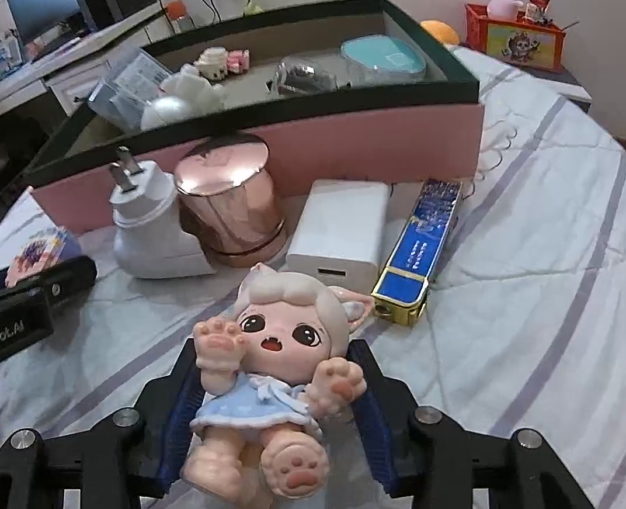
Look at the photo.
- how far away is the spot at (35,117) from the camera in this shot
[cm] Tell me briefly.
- 160.9 centimetres.
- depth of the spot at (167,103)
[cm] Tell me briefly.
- Maybe 21.4 centimetres.
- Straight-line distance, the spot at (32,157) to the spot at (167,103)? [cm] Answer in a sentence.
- I'd say 176.5 centimetres.
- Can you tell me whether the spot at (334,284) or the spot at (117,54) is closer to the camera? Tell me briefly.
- the spot at (334,284)
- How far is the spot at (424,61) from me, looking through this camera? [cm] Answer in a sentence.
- It's 22.1 centimetres away.
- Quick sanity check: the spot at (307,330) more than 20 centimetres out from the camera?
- no
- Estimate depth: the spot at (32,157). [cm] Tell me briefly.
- Somewhere near 135.3 centimetres.
